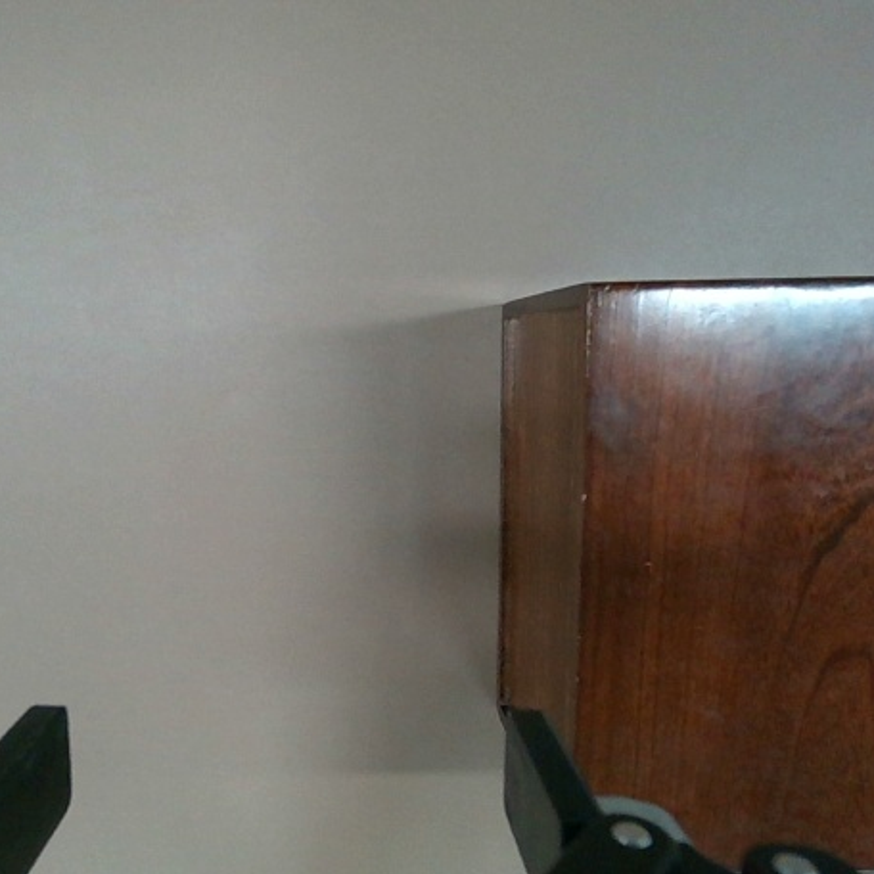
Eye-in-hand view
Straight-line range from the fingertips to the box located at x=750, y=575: 342 mm.
